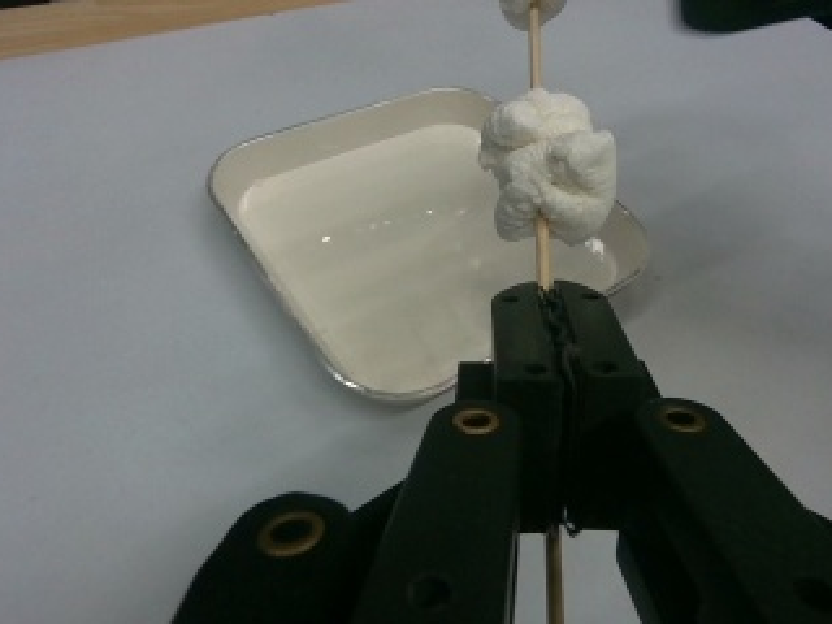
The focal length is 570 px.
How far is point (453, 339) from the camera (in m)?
0.222
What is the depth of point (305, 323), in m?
0.200
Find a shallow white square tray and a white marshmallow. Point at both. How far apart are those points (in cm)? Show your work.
Shallow white square tray: pixel (354, 196), depth: about 26.3 cm
White marshmallow: pixel (549, 159), depth: about 9.3 cm
Difference in the image plane: about 7.9 cm
Depth difference = 26.3 - 9.3 = 17.0 cm
Total distance = sqrt(difference in the image plane^2 + depth difference^2) = sqrt(7.9^2 + 17.0^2) = 18.7 cm
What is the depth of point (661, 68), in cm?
38.3
